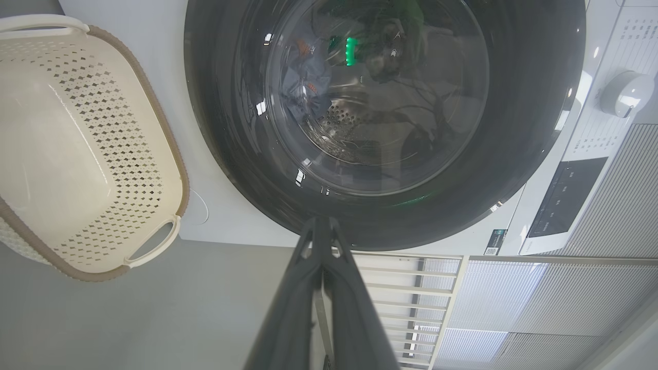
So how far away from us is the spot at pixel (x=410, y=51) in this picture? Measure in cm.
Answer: 31.2 cm
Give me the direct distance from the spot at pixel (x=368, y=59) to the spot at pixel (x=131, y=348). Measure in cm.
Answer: 64.5 cm
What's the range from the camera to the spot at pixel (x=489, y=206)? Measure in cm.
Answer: 34.0 cm
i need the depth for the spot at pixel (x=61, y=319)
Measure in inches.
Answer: 13.2 in
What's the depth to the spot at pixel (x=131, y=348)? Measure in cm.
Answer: 44.2 cm
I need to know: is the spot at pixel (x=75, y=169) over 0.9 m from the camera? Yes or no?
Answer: no
